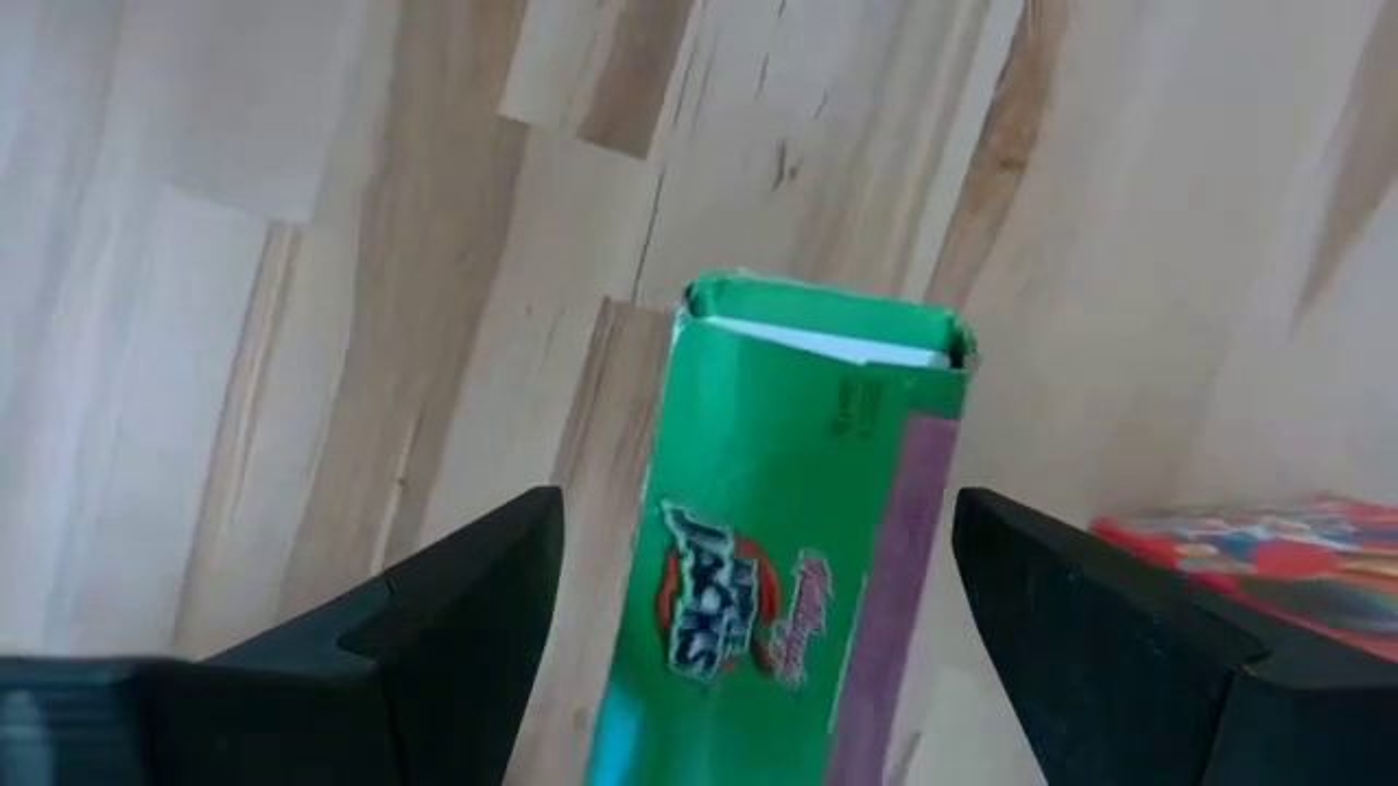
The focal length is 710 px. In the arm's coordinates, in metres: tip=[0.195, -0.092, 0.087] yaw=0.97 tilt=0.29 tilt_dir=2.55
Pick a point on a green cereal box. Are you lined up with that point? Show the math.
Green cereal box: at (787, 570)
Going straight down, the gripper lands at: (768, 522)
Gap right in the picture ≈ -0.001 m
Gap up in the picture ≈ 0.001 m
Picture right, in the arm's axes = (cos(yaw), sin(yaw)) = (cos(0.97), sin(0.97)) = (0.565, 0.825)
Picture up, in the arm's axes = (-sin(yaw), cos(yaw)) = (-0.825, 0.565)
Move = gap right * picture right + gap up * picture up = -0.001 * (0.565, 0.825) + 0.001 * (-0.825, 0.565) = (-0.001, 0.000) m
Target = tip + move = (0.195, -0.092) + (-0.001, 0.000) = (0.194, -0.092) m
Length of the move = sqrt((-0.001)^2 + 0.000^2) = 0.001 m
Lined up (within 0.02 m)? 0.001 < 0.02, so yes
